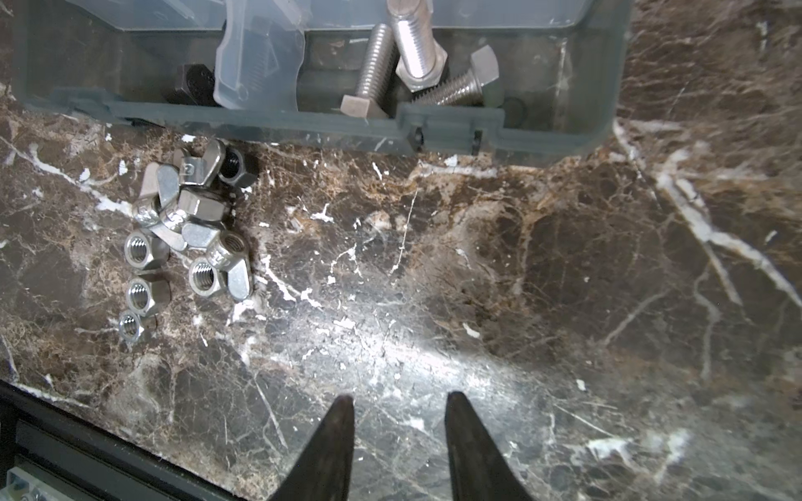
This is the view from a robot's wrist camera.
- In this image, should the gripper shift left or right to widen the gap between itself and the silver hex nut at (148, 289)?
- Right
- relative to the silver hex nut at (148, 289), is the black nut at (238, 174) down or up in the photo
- Up
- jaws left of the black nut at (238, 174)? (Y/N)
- N
